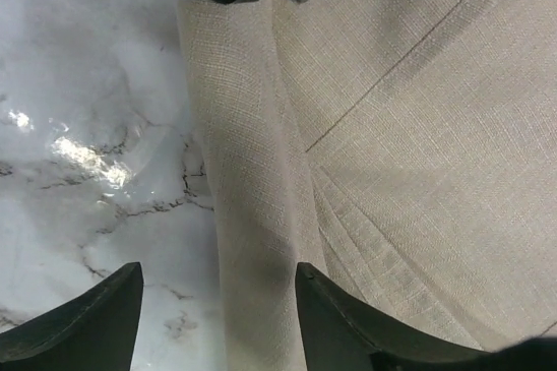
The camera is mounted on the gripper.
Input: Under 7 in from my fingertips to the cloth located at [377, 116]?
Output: yes
